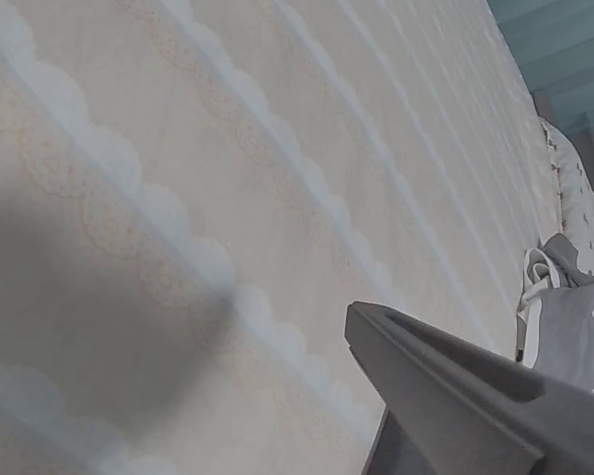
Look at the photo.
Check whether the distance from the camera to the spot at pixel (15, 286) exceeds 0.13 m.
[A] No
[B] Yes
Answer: A
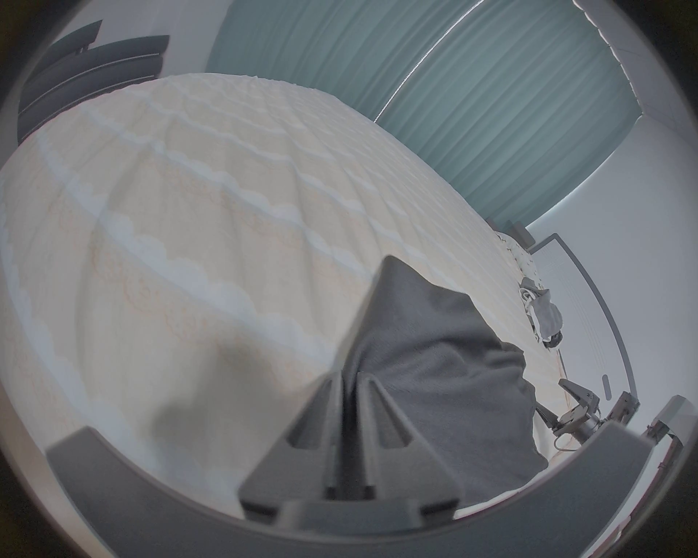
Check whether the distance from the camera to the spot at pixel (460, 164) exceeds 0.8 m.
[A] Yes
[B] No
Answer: A
